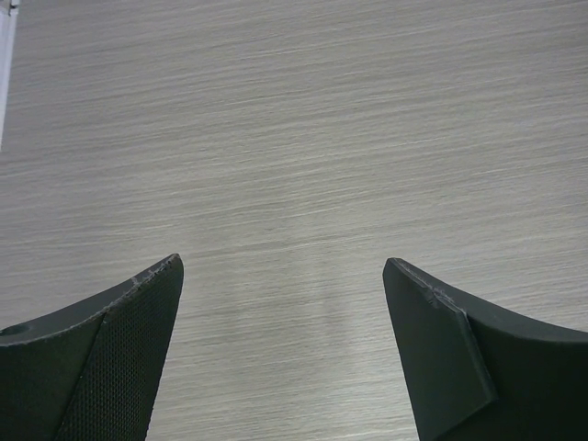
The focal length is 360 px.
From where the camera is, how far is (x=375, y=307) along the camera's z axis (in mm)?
378

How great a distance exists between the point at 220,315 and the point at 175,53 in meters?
0.355

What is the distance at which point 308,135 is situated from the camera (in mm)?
439

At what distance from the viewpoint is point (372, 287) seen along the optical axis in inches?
15.12

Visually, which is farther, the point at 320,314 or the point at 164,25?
the point at 164,25

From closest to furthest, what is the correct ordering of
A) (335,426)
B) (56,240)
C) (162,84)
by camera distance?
(335,426)
(56,240)
(162,84)

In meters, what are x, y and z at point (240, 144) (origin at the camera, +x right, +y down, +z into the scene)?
(-0.067, -0.095, 0.442)

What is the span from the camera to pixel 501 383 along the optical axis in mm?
70

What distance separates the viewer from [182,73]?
0.478 m

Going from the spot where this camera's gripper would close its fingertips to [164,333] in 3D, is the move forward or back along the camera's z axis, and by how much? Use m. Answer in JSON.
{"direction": "back", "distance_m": 0.022}

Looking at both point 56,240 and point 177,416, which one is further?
point 56,240

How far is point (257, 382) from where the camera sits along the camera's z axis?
364mm

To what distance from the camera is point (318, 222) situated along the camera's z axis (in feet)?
1.337

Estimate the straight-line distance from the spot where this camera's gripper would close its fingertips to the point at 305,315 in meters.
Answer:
0.244

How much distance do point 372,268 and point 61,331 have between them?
343 millimetres

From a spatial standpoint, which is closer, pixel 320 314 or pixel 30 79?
pixel 320 314

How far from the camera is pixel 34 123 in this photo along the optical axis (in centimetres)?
47.1

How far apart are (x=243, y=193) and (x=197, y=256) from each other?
90mm

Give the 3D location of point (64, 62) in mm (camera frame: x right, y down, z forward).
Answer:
(-321, -224, 497)

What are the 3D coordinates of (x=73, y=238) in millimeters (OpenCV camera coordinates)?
(-261, 19, 421)

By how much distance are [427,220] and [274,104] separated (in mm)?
234

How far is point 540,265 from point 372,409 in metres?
0.233

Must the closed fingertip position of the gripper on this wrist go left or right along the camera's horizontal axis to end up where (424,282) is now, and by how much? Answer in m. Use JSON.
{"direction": "right", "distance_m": 0.044}

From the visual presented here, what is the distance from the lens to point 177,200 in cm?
42.6

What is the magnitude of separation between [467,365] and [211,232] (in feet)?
1.168

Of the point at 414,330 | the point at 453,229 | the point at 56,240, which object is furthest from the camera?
the point at 56,240

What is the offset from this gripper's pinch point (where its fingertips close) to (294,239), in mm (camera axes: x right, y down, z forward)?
(3, 1, 255)
